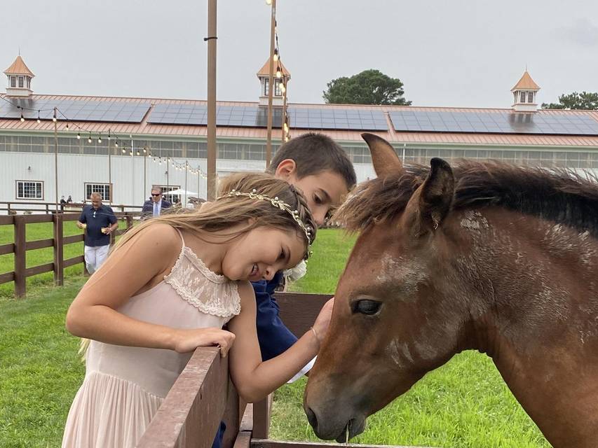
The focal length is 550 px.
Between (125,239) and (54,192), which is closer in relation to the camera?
(125,239)

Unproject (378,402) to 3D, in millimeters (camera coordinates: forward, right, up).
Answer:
(1678, 244, -545)

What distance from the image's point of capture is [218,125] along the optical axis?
123ft

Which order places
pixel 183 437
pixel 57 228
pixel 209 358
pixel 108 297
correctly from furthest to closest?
pixel 57 228 → pixel 108 297 → pixel 209 358 → pixel 183 437

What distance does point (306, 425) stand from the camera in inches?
158

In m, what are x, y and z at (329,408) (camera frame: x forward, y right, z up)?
(1.66, 0.09, -0.56)

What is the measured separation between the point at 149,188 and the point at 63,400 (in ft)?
109

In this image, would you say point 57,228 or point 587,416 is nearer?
point 587,416

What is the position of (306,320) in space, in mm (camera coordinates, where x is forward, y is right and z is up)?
(2638, 37, -462)

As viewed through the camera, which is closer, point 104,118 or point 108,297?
point 108,297

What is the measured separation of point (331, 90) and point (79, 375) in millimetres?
69517

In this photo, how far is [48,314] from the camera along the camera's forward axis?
7.54 metres

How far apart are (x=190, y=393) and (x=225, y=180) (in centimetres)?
101

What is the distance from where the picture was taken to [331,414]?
5.44 feet

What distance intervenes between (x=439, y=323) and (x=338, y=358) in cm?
31

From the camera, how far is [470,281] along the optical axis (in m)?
1.54

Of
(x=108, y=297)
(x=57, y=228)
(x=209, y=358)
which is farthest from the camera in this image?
(x=57, y=228)

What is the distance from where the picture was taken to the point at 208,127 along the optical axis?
5187 millimetres

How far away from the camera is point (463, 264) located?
5.06ft

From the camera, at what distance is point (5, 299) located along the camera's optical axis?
337 inches

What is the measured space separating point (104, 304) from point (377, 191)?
837 millimetres

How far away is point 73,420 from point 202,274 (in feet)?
1.78

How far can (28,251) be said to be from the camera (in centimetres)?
1415
